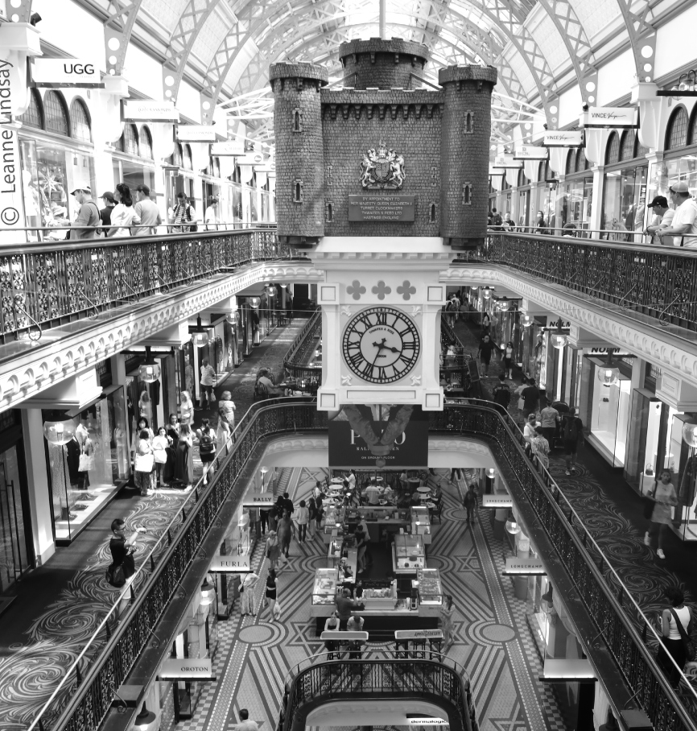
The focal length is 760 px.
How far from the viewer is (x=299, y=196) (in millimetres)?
12374

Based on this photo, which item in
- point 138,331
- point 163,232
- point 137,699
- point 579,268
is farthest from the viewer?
point 163,232

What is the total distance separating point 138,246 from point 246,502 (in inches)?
386

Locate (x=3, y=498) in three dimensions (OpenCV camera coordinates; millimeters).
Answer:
(-5319, 2065, 11906)

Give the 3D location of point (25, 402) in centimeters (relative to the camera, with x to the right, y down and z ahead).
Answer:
(-394, 45, 943)

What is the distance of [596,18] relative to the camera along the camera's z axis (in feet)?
80.3

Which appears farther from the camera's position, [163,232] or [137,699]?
[163,232]

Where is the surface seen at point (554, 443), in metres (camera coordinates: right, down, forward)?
(5.19, 1.98, 18.79)

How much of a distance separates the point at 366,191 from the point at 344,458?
6.88m

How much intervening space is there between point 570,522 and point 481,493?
44.9 ft

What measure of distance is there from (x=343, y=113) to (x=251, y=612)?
13.1 m

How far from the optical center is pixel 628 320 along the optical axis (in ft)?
35.4

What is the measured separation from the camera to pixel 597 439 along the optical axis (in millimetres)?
20410

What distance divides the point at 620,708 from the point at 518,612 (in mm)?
11480

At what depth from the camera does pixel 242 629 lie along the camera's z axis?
19054mm

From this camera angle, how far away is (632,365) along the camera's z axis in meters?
17.7

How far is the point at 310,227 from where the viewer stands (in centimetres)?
1255

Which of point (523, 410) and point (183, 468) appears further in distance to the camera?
point (523, 410)

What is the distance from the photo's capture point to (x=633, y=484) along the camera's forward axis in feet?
55.2

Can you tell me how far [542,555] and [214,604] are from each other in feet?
31.4

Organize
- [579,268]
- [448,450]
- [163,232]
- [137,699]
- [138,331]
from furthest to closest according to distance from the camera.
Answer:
1. [448,450]
2. [163,232]
3. [579,268]
4. [138,331]
5. [137,699]

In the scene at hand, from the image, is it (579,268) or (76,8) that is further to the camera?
(76,8)

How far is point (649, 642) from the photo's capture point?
8.89 m
